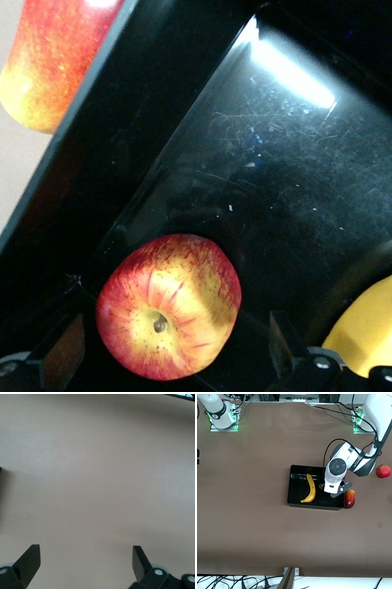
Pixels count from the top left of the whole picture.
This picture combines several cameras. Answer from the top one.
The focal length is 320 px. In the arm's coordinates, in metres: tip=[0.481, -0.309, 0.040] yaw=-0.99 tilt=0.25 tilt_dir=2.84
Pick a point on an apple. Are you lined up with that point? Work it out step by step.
Apple: at (169, 307)
Where the gripper would land: (179, 318)
Error right in the image ≈ 0.001 m
Error up in the image ≈ 0.018 m
Image right, in the arm's axes = (cos(yaw), sin(yaw)) = (cos(-0.99), sin(-0.99)) = (0.549, -0.836)
Image up, in the arm's axes = (-sin(yaw), cos(yaw)) = (0.836, 0.549)
Move = error right × image right + error up × image up = 0.001 × (0.549, -0.836) + 0.018 × (0.836, 0.549) = (0.016, 0.009) m
Target = tip + move = (0.481, -0.309) + (0.016, 0.009) = (0.497, -0.300) m
Distance to move = √(0.016² + 0.009²) = 0.018 m
Lined up (within 0.02 m)? 0.018 < 0.02, so yes
